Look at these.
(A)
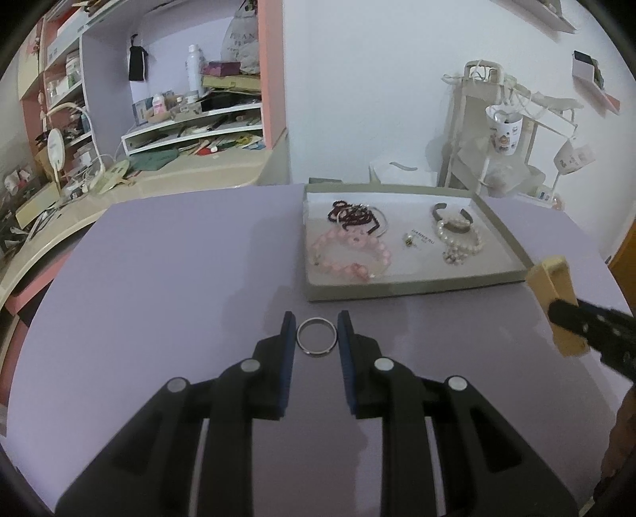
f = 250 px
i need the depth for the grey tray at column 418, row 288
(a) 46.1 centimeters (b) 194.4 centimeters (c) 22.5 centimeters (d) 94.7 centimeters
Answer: c
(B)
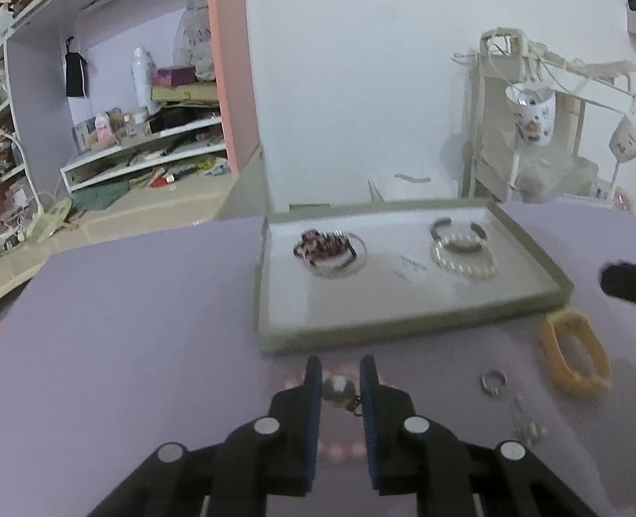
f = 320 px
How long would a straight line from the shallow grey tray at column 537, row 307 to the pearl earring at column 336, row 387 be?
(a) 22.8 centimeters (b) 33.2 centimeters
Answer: a
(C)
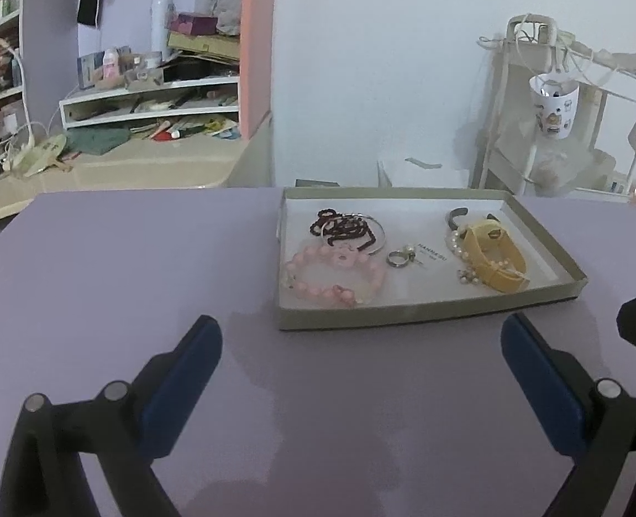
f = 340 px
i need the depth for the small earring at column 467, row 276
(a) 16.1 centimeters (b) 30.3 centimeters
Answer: b
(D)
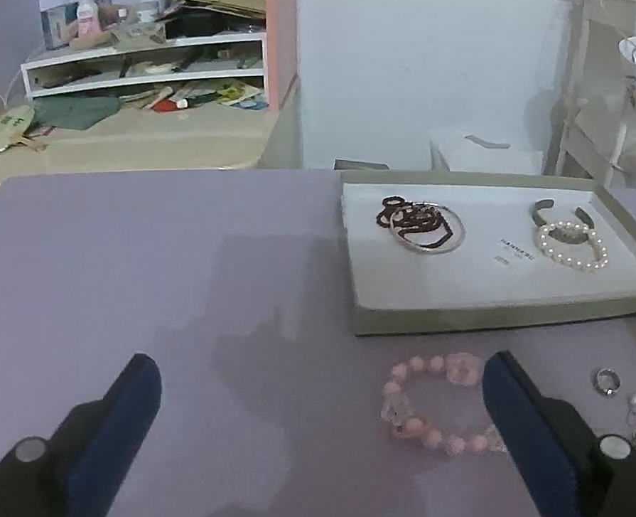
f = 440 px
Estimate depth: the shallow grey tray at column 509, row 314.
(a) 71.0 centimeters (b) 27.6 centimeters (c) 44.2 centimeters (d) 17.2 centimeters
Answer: b
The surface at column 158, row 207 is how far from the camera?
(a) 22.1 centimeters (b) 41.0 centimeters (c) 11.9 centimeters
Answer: b
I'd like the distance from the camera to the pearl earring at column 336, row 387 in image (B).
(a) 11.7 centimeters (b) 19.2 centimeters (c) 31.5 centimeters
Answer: a
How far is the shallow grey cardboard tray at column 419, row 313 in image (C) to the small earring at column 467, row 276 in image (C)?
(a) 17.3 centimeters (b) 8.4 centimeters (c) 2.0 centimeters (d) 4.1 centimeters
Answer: b
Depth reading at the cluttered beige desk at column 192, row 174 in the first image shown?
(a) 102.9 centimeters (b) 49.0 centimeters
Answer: b
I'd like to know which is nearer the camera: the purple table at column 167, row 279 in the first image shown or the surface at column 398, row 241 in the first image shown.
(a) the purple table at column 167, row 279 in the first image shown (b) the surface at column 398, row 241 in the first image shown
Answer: a
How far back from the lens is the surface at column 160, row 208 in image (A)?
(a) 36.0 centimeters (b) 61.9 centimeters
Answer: a
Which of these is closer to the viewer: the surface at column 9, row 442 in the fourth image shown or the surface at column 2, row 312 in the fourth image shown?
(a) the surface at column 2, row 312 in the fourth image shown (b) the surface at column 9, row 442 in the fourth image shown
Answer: b
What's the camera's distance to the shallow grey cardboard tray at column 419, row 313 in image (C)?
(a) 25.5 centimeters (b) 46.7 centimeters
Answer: a
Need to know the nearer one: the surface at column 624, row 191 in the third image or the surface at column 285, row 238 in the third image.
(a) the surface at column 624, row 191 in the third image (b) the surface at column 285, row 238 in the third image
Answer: b
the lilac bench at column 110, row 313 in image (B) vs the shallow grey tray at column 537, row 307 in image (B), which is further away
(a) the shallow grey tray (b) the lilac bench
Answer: b
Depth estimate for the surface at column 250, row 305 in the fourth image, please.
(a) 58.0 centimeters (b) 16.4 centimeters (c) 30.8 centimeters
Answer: c
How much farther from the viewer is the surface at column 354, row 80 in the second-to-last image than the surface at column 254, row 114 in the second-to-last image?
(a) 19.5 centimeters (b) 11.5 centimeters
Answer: b
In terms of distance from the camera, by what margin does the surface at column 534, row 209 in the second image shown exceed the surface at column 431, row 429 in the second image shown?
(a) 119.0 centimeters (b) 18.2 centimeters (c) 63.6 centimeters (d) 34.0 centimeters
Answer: d
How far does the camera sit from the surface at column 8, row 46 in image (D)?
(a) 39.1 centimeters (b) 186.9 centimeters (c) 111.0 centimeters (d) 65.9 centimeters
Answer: d
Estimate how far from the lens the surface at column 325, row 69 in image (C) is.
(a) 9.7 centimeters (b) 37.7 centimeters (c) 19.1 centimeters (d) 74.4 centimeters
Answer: d
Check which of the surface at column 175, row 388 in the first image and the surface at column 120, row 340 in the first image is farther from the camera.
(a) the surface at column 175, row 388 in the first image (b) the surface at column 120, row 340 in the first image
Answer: b
